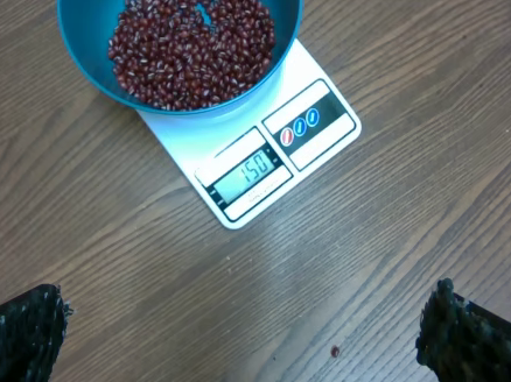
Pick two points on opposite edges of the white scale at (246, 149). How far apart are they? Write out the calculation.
Actual size ≈ 15.3 cm
Edges: (185, 173), (324, 71)
Apparent size = sqrt((324 - 185)^2 + (173 - 71)^2) = 172 px
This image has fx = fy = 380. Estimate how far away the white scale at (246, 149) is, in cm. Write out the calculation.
Distance from the camera = focal length * actual size / apparent size = 380 * 15.3 / 172 = 33.8 cm
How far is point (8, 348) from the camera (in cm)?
7.6
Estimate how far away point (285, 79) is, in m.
0.34
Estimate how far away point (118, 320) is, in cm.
32.7
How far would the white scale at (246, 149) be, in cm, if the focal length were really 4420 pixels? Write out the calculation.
Distance from the camera = focal length * actual size / apparent size = 4420 * 15.3 / 172 = 393.2 cm
